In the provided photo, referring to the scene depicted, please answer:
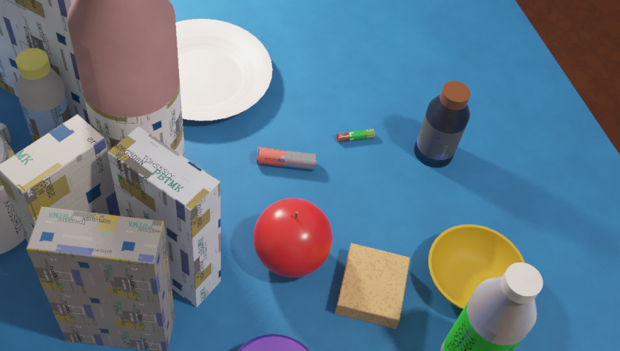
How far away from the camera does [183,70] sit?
0.893m

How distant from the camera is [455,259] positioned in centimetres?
77.5

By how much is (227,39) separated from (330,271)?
337 mm

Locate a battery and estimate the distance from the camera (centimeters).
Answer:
(286,159), 81.5 centimeters

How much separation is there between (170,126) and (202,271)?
0.139 metres

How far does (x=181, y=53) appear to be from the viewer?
2.983 ft

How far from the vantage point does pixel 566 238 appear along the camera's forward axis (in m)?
0.810

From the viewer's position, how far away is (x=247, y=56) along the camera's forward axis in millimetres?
908

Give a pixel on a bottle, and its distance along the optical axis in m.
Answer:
(498, 312), 0.601 m

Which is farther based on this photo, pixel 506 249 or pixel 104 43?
pixel 506 249

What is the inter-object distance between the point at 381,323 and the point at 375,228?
0.368 feet

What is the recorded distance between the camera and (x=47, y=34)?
716mm

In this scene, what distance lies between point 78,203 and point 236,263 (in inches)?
6.95

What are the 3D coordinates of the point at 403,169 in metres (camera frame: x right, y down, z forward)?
(0.107, -0.007, 0.844)

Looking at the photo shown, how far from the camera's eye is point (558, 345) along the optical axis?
734mm

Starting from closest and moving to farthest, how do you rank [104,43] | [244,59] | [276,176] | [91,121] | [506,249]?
[104,43]
[91,121]
[506,249]
[276,176]
[244,59]

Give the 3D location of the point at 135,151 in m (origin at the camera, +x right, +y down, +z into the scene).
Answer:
(-0.143, -0.020, 0.606)

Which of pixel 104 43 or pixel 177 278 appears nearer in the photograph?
pixel 104 43

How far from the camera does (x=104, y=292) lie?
1.961 feet
